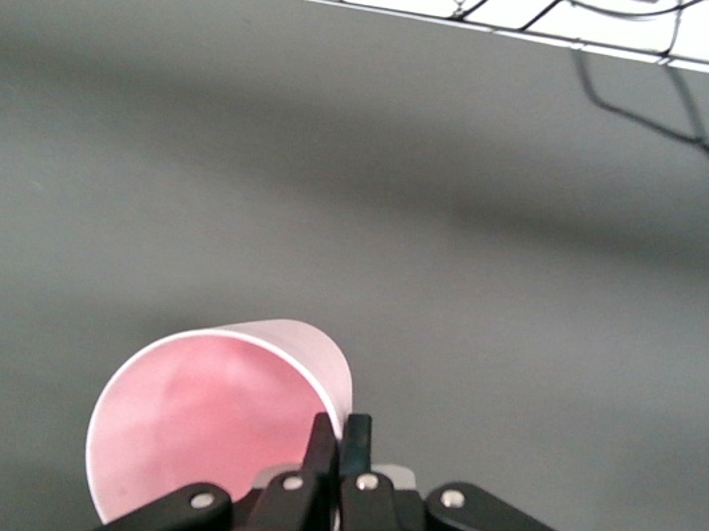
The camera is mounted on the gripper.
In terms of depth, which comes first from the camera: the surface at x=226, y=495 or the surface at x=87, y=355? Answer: the surface at x=226, y=495
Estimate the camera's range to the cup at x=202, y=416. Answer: about 199 millimetres
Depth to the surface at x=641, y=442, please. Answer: about 508 millimetres
